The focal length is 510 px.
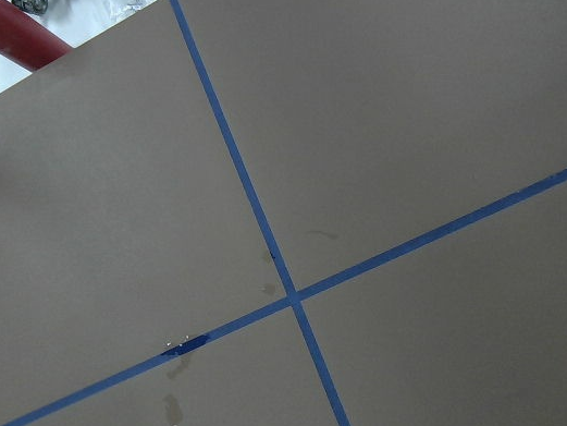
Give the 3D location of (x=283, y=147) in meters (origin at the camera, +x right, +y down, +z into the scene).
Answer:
(0.000, -0.069, 0.534)

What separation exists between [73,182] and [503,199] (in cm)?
47.2

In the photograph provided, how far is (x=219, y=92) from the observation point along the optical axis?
56.8cm

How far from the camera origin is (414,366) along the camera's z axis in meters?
0.463

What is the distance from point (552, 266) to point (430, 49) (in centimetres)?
23.9

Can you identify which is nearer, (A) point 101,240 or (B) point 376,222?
(B) point 376,222

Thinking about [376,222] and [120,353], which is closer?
[376,222]

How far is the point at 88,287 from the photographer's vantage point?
0.572 meters

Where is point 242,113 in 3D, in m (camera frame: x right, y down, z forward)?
(-0.045, -0.109, 0.555)

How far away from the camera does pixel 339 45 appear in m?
0.537

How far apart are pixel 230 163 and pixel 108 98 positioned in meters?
0.184

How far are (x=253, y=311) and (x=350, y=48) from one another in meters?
0.292

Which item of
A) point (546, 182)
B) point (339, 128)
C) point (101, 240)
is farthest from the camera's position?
point (101, 240)

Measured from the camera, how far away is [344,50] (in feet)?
1.750

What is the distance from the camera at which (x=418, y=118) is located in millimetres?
499

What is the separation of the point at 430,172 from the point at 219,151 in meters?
0.225

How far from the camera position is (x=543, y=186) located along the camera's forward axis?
45.6 centimetres

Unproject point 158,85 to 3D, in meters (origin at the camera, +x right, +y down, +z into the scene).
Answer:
(-0.146, -0.149, 0.591)

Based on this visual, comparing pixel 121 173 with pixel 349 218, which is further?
pixel 121 173

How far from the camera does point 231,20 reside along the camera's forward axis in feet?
1.899

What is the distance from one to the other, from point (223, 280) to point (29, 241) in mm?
253

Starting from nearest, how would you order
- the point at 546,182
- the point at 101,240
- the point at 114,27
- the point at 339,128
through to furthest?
the point at 546,182
the point at 339,128
the point at 101,240
the point at 114,27

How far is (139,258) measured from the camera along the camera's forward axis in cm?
56.0
